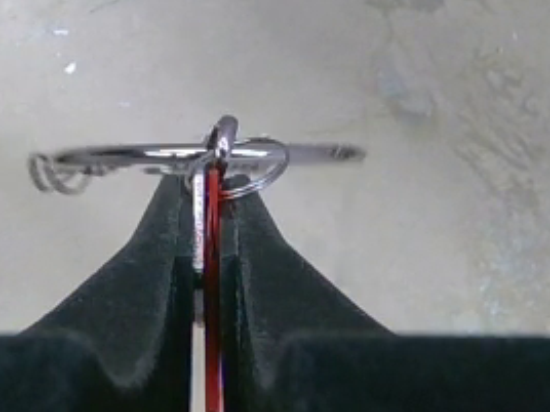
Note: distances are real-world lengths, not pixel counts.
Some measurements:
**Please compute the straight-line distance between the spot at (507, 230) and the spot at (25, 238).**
about 28 centimeters

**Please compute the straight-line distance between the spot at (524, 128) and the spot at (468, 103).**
about 4 centimeters

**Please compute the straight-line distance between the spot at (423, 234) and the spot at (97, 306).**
about 41 centimeters

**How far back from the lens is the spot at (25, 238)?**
about 46 centimeters

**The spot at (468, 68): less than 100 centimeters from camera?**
yes

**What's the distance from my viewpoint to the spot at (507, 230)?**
about 49 centimeters

